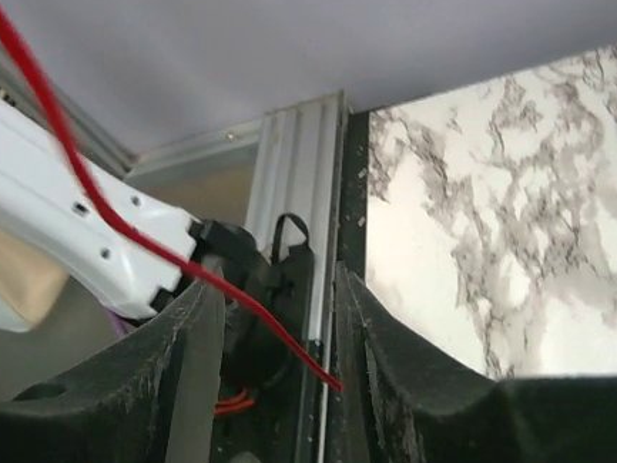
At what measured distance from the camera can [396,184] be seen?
0.49 meters

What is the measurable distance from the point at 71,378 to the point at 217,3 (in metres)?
0.49

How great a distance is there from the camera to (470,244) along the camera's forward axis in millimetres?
428

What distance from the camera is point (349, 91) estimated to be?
595mm

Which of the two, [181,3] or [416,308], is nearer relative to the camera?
[416,308]

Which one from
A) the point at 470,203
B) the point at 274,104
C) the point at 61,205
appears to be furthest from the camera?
the point at 274,104

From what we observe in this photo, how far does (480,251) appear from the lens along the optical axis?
1.378 feet

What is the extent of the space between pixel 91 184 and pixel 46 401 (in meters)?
0.24

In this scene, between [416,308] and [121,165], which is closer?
[416,308]

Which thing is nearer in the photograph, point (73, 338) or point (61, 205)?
point (61, 205)

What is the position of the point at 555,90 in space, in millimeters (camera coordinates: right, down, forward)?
(210, -120, 472)

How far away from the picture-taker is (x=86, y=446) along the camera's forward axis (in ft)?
0.19

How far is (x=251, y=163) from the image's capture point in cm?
60.5

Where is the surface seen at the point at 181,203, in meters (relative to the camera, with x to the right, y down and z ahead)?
(-0.141, -0.032, 0.621)

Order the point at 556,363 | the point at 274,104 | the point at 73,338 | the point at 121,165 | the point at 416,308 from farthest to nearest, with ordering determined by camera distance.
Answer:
the point at 121,165, the point at 274,104, the point at 73,338, the point at 416,308, the point at 556,363

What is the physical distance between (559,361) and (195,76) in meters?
0.44

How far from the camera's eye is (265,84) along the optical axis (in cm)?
59.7

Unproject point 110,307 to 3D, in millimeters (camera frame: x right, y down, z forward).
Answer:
(-116, 44, 326)

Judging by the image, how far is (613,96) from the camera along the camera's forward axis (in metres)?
0.44

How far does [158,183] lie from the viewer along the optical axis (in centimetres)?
65.9

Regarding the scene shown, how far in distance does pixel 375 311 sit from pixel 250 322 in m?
0.28

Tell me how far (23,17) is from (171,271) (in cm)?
38.0

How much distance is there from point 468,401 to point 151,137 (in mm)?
661
